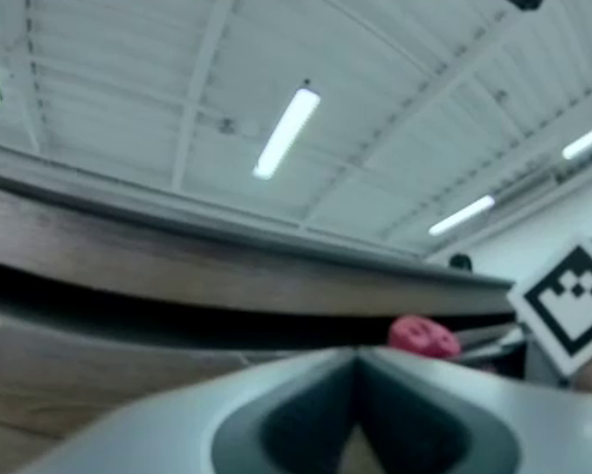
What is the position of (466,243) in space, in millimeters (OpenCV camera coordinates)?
(3151, 160, 4124)

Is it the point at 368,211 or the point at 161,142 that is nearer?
the point at 161,142

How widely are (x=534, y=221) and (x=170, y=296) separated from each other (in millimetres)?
5065

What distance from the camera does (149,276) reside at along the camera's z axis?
0.555 feet

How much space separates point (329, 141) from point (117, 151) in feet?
8.540

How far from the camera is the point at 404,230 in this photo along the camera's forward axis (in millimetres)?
4206

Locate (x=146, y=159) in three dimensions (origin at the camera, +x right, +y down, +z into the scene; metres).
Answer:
(-1.905, -0.931, 3.051)

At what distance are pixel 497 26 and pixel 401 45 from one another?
0.850 metres

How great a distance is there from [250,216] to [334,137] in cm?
176.9

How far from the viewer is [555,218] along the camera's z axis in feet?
9.360

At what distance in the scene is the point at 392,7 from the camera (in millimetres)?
1438

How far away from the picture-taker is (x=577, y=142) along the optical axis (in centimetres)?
182.2

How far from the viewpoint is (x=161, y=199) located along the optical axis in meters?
3.396

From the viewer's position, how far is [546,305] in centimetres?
11.0

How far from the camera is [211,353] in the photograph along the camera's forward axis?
0.549 feet

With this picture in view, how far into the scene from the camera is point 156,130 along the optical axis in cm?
265.2

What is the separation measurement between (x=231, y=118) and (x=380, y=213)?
2.799 m

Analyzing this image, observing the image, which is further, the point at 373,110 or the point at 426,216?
the point at 426,216

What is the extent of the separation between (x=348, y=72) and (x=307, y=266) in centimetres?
234.9

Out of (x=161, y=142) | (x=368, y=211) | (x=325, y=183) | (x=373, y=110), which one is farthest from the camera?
(x=368, y=211)

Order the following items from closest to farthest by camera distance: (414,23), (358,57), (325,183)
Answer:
(414,23) < (358,57) < (325,183)

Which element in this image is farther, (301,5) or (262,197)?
(262,197)

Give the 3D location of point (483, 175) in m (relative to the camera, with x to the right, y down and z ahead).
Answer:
(2.578, -0.860, 2.909)
